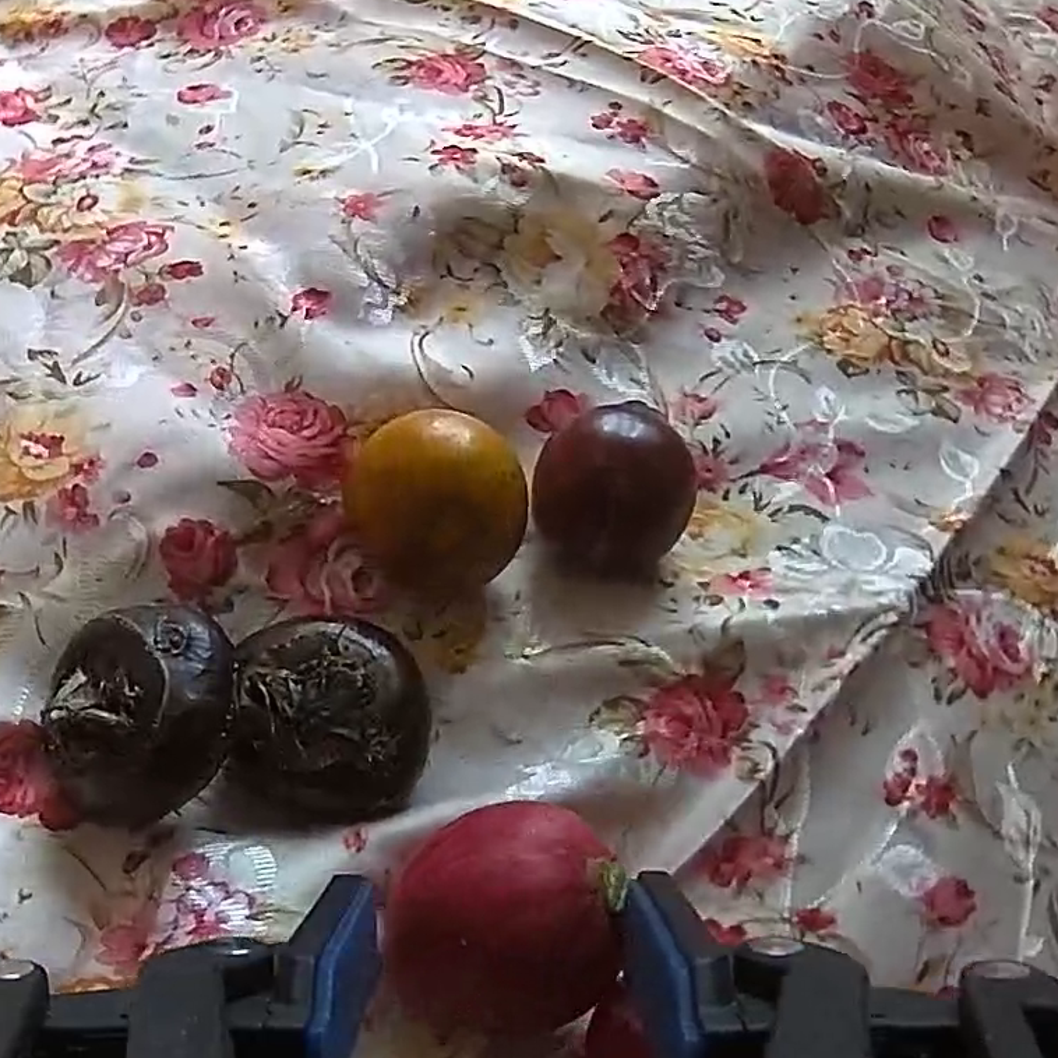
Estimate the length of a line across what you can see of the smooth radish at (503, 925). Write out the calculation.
Physical size ≈ 3.5 cm
Edge pixels: (503, 803), (503, 1036)
Size in the image = 1036 − 803 = 233 px
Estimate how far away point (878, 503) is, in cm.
24.0
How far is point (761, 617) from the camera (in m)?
0.216
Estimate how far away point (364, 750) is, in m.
0.184
